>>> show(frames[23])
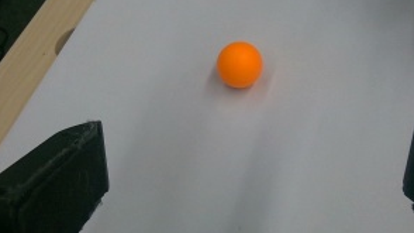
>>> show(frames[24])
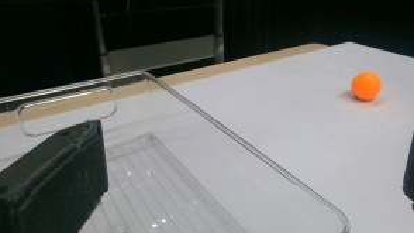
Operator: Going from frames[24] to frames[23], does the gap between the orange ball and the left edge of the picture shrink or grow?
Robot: shrink
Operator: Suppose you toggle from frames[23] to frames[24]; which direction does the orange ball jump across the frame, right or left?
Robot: right
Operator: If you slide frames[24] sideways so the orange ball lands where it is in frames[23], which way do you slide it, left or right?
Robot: left
